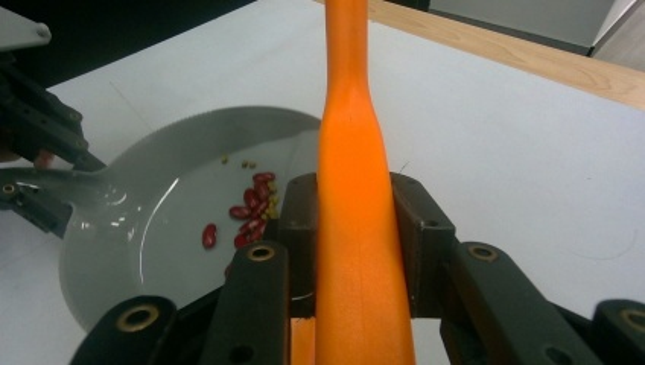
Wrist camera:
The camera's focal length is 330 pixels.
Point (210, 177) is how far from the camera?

26.3 centimetres

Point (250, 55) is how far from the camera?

39.0 centimetres

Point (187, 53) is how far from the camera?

40.8 centimetres

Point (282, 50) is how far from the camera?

38.9 centimetres

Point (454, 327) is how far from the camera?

7.0 centimetres

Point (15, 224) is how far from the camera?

25.4 centimetres

